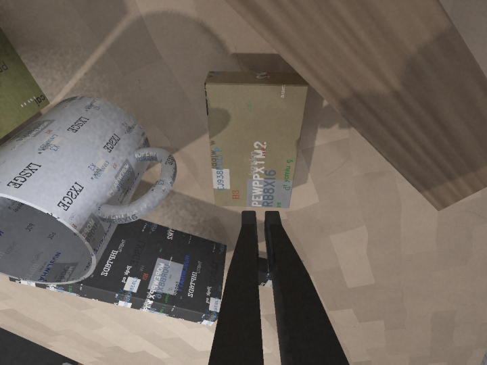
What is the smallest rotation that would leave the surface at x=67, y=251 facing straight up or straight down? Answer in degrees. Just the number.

90

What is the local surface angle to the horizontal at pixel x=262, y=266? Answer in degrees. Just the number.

90

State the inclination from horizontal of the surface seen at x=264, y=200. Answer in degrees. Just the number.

0

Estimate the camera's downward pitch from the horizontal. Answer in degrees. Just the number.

50

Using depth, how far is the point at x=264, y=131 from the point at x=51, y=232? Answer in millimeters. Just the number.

167

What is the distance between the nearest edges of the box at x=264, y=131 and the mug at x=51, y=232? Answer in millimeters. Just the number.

26

